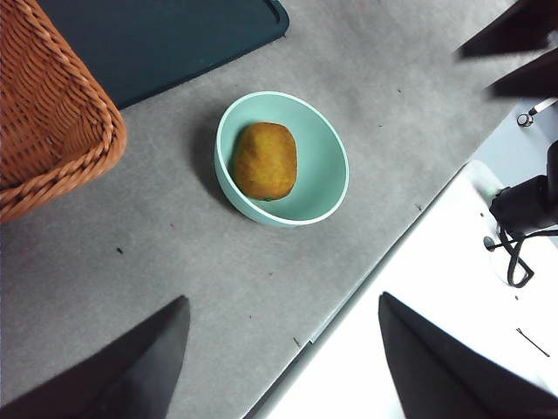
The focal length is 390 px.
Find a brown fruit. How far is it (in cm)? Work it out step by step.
Pixel: (263, 161)
Opposite edges: (264, 122), (264, 200)
Size in pixels = 200 - 122 = 78 px
Real size ≈ 6.7 cm
Distance = focal length * real size / size in pixels = 390 * 6.7 / 78 = 33.5 cm
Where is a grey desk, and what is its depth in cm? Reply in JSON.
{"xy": [175, 253], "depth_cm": 31.1}
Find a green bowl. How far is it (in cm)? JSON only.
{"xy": [324, 195], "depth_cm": 35.5}
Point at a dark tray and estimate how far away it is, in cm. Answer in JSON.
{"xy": [166, 39], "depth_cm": 37.1}
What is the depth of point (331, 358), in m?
0.339
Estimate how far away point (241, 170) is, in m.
0.328
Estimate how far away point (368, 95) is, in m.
0.481
